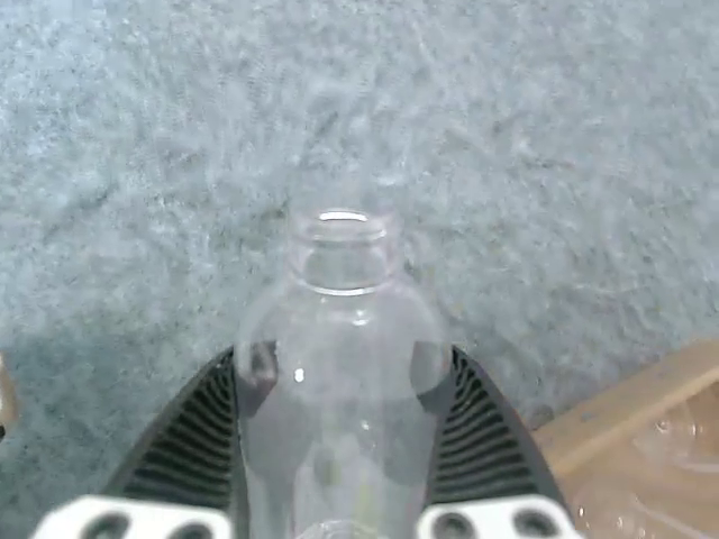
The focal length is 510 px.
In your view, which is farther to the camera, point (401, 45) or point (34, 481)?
point (401, 45)

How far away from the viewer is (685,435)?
0.839 ft

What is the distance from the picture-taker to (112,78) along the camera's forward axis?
243mm

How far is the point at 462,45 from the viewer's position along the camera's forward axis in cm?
28.9

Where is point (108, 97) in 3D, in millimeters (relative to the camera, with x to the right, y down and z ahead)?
(-124, -82, 241)

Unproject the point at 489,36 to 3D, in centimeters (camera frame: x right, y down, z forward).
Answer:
(6.9, -13.5, 29.4)

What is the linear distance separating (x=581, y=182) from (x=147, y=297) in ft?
0.76

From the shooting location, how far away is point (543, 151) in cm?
28.3

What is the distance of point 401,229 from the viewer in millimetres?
253

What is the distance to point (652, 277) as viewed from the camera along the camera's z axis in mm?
276

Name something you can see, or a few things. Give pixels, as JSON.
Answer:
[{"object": "clear bottle", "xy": [338, 326]}]

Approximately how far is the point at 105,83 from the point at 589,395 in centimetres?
27.9

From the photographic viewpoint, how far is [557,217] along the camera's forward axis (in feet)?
0.90

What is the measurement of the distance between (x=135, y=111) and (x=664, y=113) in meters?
0.30

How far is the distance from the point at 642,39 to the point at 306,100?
223 mm

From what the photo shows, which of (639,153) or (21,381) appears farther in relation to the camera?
(639,153)

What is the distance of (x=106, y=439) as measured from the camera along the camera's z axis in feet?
0.67
